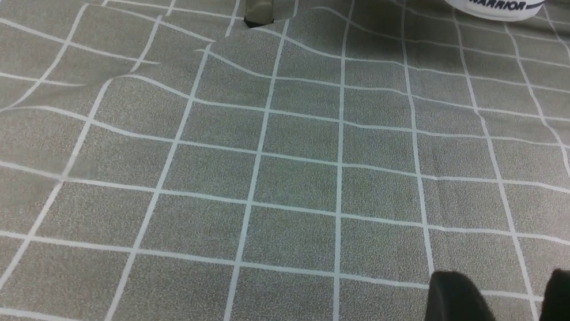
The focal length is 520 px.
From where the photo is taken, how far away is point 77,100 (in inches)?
12.01

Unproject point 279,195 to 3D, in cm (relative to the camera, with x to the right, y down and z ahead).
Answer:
(-0.3, 1.8, 26.9)

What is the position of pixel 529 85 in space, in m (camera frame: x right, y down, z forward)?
(0.178, -0.055, 0.377)

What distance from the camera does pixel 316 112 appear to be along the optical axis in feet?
1.063

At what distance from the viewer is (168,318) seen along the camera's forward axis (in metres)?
0.212

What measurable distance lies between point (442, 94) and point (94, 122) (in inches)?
8.78

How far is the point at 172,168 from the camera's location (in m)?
0.273

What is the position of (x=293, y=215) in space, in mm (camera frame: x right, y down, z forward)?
(4, 28, 260)

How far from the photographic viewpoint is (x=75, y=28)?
38.0 cm

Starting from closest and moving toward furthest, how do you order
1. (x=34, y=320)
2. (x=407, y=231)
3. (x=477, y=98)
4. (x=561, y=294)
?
(x=561, y=294), (x=34, y=320), (x=407, y=231), (x=477, y=98)

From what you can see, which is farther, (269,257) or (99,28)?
(99,28)

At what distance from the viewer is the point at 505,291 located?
0.800ft

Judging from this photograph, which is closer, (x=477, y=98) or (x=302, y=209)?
(x=302, y=209)

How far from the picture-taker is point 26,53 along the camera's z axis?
35.6 centimetres

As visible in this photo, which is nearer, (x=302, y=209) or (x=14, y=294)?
(x=14, y=294)

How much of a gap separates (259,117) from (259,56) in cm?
6.5

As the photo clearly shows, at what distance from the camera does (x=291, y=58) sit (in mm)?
363

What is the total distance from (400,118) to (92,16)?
23.4 cm

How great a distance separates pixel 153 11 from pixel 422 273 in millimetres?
282

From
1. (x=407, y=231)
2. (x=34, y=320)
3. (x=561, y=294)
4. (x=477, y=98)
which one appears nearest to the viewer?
(x=561, y=294)

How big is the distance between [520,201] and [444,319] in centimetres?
21.7

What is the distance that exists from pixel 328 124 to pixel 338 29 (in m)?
0.111

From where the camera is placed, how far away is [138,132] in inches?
11.43
